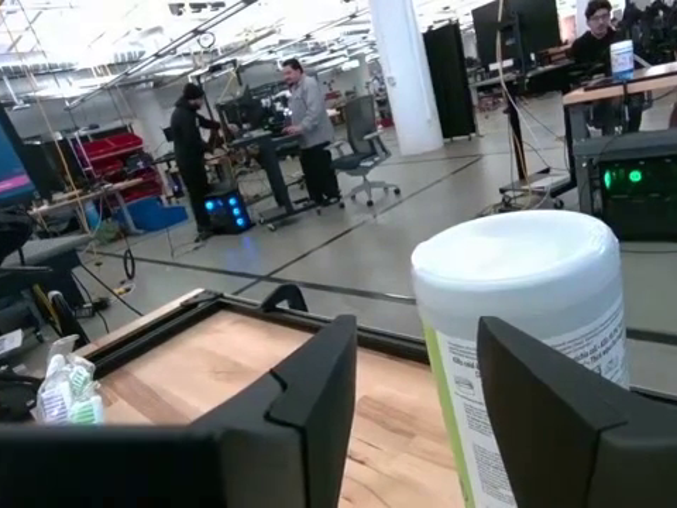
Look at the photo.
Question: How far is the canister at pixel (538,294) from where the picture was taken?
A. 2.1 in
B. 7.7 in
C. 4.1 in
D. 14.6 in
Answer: B. 7.7 in

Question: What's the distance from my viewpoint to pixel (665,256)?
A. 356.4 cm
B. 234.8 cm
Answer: B. 234.8 cm

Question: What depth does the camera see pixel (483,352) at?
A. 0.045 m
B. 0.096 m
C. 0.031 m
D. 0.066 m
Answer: B. 0.096 m

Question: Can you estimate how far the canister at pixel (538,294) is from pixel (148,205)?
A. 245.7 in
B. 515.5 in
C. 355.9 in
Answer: A. 245.7 in

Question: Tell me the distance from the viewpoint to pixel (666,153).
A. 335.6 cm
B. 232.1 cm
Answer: B. 232.1 cm

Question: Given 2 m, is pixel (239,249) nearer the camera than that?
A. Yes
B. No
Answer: B. No

